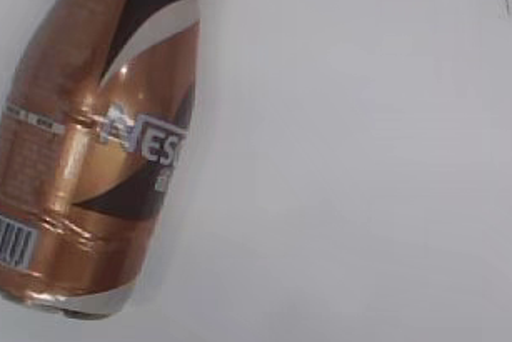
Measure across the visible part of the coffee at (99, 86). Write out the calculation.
Actual span ≈ 5.5 cm
Edge pixels: (20, 61), (191, 116)
Apparent span = √((191 − 20)² + (116 − 61)²) = 180 px
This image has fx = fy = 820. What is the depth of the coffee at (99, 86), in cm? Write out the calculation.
Distance from the camera = focal length × actual span / apparent span = 820 × 5.5 / 180 = 25.1 cm
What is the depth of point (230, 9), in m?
0.296
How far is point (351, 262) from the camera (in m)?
0.320
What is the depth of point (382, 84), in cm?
30.8
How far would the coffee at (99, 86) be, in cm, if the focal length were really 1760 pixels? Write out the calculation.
Distance from the camera = focal length × actual span / apparent span = 1760 × 5.5 / 180 = 53.8 cm
